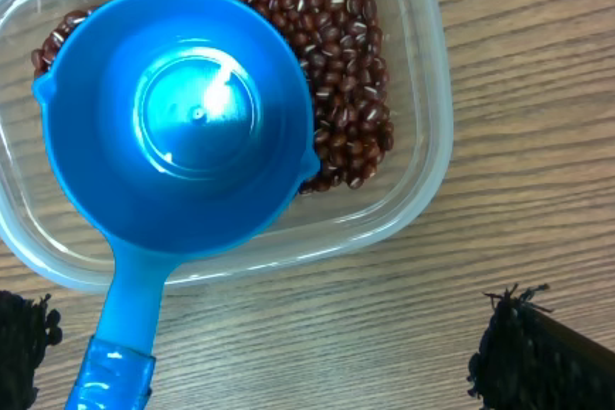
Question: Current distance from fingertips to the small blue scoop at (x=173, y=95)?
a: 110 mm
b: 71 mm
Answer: a

